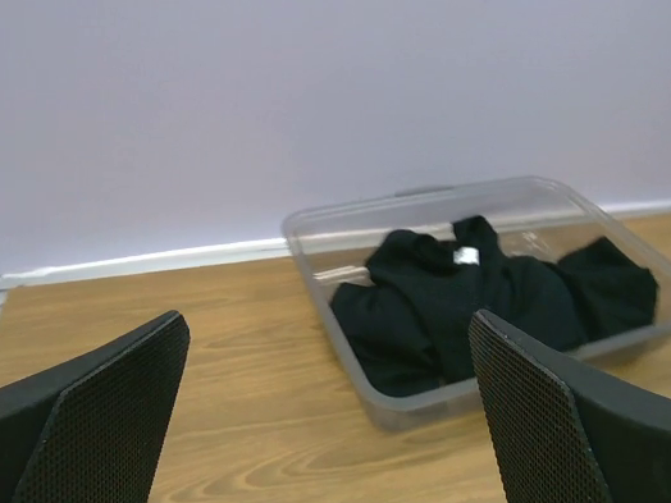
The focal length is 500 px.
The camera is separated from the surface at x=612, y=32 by 65.1 centimetres.
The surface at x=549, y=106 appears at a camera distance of 70.1 centimetres.
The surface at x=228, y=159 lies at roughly 62.9 centimetres from the camera.
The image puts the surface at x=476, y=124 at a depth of 68.8 centimetres.
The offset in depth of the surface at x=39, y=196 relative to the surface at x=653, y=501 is 53.9 centimetres.
